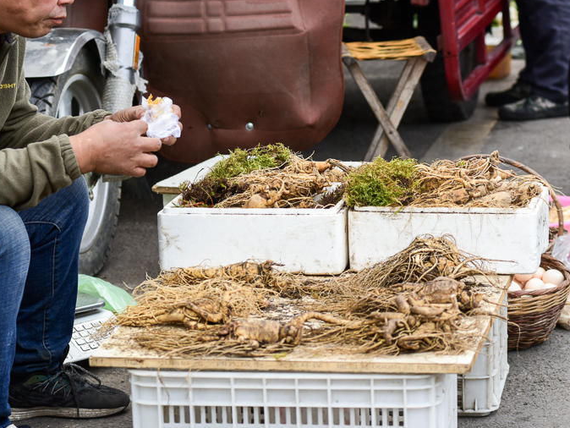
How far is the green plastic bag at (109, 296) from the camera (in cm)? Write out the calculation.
Opposite edges: (78, 275), (133, 304)
Real size ≈ 21.1 cm
Size in pixels = √((133 − 78)² + (304 − 275)²) = 62 px
Focal length ≈ 1060 px
Distance from the camera = focal length × real size ÷ size in pixels = 1060 × 21.1 ÷ 62 = 360.7 cm
